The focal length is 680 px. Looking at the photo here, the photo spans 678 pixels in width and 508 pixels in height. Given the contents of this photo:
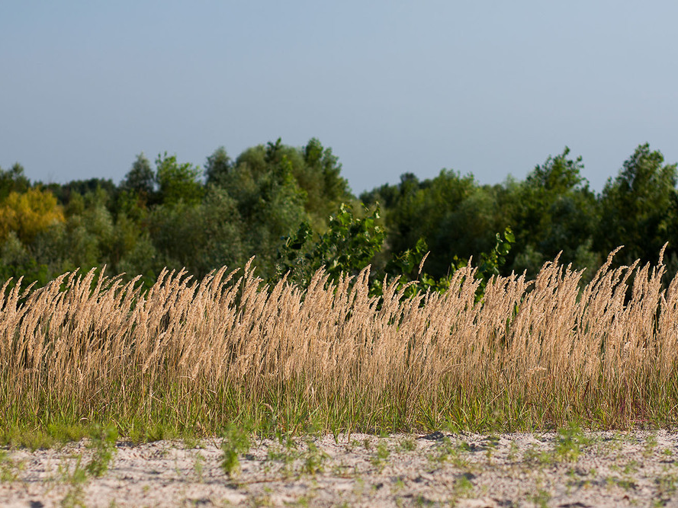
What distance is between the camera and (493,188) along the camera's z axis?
42.9 metres

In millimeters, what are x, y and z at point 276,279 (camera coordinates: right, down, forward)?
(-866, 348, 9441)

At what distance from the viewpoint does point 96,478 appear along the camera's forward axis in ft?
12.9

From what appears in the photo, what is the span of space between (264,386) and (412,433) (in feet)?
4.07

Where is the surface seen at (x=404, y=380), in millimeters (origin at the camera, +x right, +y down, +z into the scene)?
(516, 996, 5370)

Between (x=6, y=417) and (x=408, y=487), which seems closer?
(x=408, y=487)

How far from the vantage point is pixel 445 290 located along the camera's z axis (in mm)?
8874

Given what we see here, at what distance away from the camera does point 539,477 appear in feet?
12.6

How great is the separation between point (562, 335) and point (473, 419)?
39.1 inches

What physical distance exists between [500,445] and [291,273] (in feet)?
16.3

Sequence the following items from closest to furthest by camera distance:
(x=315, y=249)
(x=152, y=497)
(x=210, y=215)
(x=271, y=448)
1. (x=152, y=497)
2. (x=271, y=448)
3. (x=315, y=249)
4. (x=210, y=215)

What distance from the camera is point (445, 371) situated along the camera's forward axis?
5461 mm

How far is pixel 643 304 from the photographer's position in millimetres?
6119

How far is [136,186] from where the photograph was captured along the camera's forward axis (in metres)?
48.3

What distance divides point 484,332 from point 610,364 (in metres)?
1.09

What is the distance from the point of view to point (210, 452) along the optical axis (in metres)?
4.50

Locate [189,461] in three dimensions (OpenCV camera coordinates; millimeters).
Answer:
(-935, 1303, 4265)

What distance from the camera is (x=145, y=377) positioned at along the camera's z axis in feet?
18.3

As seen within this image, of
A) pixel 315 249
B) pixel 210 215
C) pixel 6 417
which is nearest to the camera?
pixel 6 417

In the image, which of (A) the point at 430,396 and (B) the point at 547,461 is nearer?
(B) the point at 547,461

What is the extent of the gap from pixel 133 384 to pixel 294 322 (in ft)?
4.62

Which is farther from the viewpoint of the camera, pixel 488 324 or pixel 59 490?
pixel 488 324

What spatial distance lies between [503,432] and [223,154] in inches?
1607
